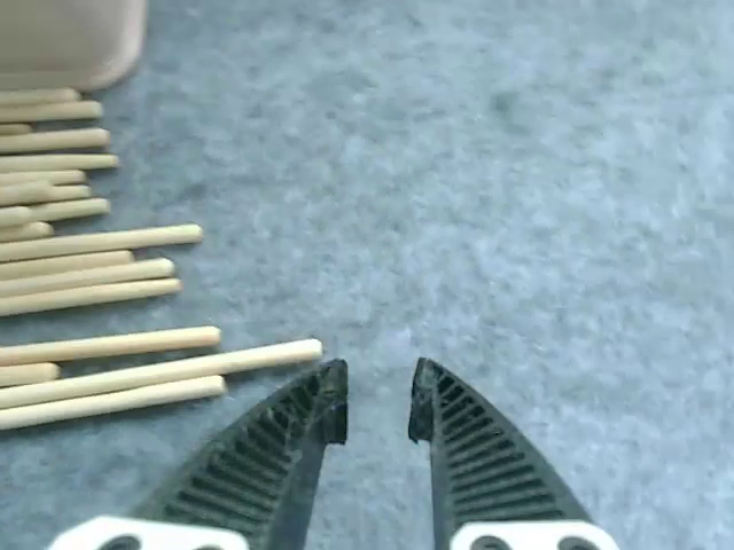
sensor-to-spot at pixel (x=60, y=125) distance	0.18 m
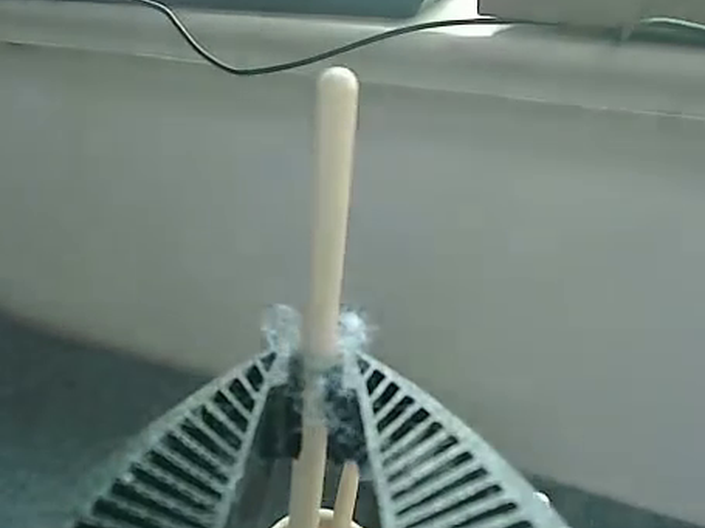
sensor-to-spot at pixel (x=51, y=425) distance	0.49 m
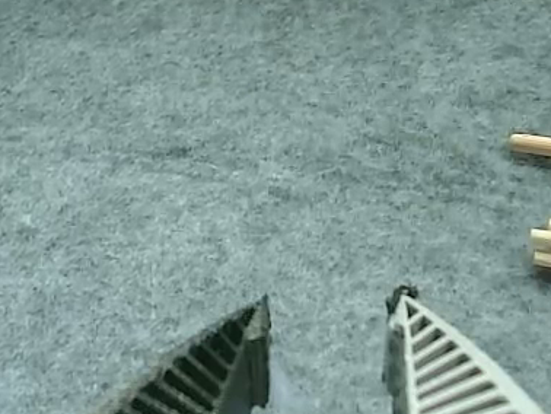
sensor-to-spot at pixel (x=382, y=40) distance	0.24 m
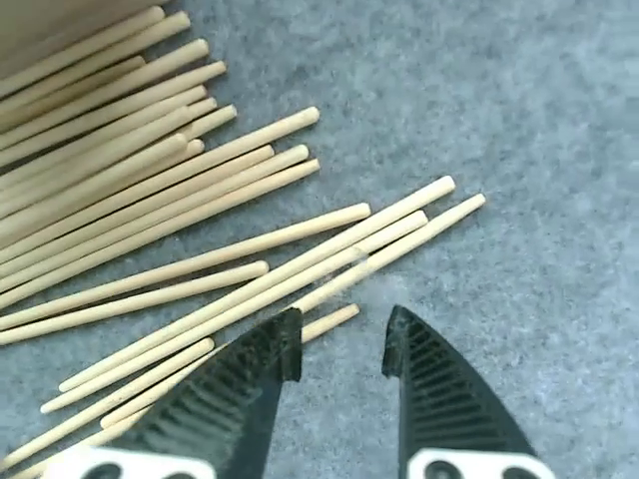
sensor-to-spot at pixel (x=255, y=36) distance	0.17 m
